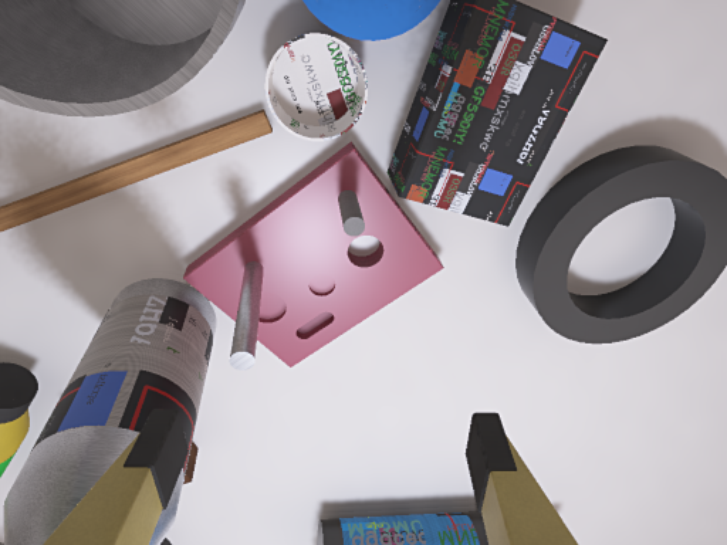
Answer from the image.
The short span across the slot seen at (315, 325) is 0.009 meters.
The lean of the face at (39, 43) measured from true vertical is 3°.
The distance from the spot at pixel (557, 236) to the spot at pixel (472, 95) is 0.091 meters.
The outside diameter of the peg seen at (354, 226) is 0.009 meters.
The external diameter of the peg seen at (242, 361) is 0.010 meters.
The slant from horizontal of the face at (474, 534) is 89°.
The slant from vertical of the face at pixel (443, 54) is 0°.
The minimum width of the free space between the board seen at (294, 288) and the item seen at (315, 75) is 0.011 meters.
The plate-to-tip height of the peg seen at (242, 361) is 0.068 meters.
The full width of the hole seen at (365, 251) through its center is 0.019 meters.
